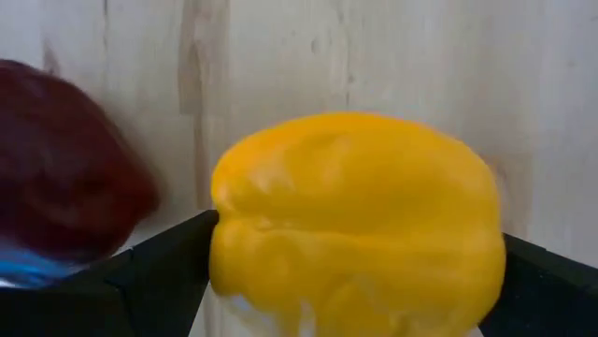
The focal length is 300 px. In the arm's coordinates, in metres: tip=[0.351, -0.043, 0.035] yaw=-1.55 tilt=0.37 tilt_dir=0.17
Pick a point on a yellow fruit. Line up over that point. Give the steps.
Yellow fruit: pixel (355, 225)
Going straight down, the gripper lands at: (329, 224)
Gap right in the image: about 0.005 m
Gap up in the image: about 0.006 m
Image right, in the arm's axes = (cos(yaw), sin(yaw)) = (cos(-1.55), sin(-1.55)) = (0.021, -1.000)
Image up, in the arm's axes = (-sin(yaw), cos(yaw)) = (1.000, 0.021)
Move = gap right * image right + gap up * image up = 0.005 * (0.021, -1.000) + 0.006 * (1.000, 0.021) = (0.006, -0.005) m
New position = tip + move = (0.351, -0.043) + (0.006, -0.005) = (0.357, -0.048) m
Length of the move = sqrt(0.006^2 + (-0.005)^2) = 0.008 m
Lined up already (within 0.02 m)? 0.008 < 0.02, so yes
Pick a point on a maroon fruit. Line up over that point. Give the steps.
Maroon fruit: pixel (65, 168)
Going straight down, the gripper lands at: (329, 224)
Gap right in the image: about -0.085 m
Gap up in the image: about 0.020 m
Image right, in the arm's axes = (cos(yaw), sin(yaw)) = (cos(-1.55), sin(-1.55)) = (0.021, -1.000)
Image up, in the arm's axes = (-sin(yaw), cos(yaw)) = (1.000, 0.021)
Move = gap right * image right + gap up * image up = -0.085 * (0.021, -1.000) + 0.020 * (1.000, 0.021) = (0.018, 0.085) m
New position = tip + move = (0.351, -0.043) + (0.018, 0.085) = (0.369, 0.042) m
Length of the move = sqrt(0.018^2 + 0.085^2) = 0.087 m
Lined up already (within 0.02 m)? 0.087 >= 0.02, so no
